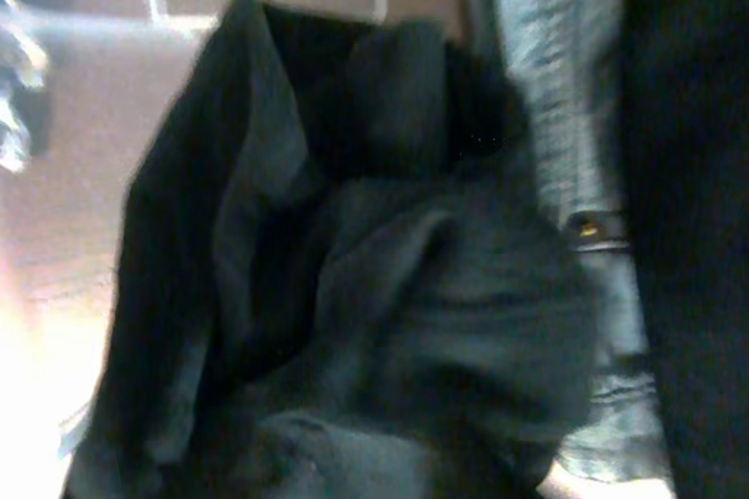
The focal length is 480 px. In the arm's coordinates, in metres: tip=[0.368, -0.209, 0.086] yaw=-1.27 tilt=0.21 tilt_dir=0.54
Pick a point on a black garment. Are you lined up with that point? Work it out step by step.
Black garment: pixel (720, 26)
Going straight down, the gripper lands at: (359, 266)
Error right in the image ~ 0.072 m
Error up in the image ~ 0.074 m
Image right, in the arm's axes = (cos(yaw), sin(yaw)) = (cos(-1.27), sin(-1.27)) = (0.296, -0.955)
Image up, in the arm's axes = (-sin(yaw), cos(yaw)) = (0.955, 0.296)
Move = error right * image right + error up * image up = 0.072 * (0.296, -0.955) + 0.074 * (0.955, 0.296) = (0.092, -0.047) m
New position = tip + move = (0.368, -0.209) + (0.092, -0.047) = (0.460, -0.256) m
Distance to move = sqrt(0.092**2 + (-0.047)**2) = 0.103 m
Lined up (within 0.02 m)? 0.103 >= 0.02, so no
